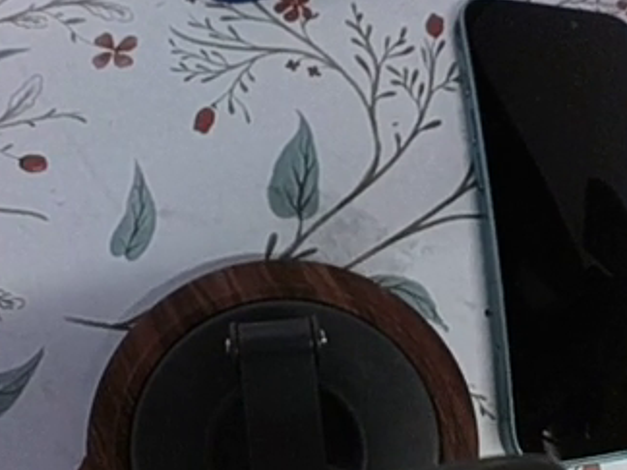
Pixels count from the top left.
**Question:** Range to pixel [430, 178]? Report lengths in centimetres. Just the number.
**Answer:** 18.7

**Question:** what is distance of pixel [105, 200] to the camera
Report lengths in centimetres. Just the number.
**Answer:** 16.9

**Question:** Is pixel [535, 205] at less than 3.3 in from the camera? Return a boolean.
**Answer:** False

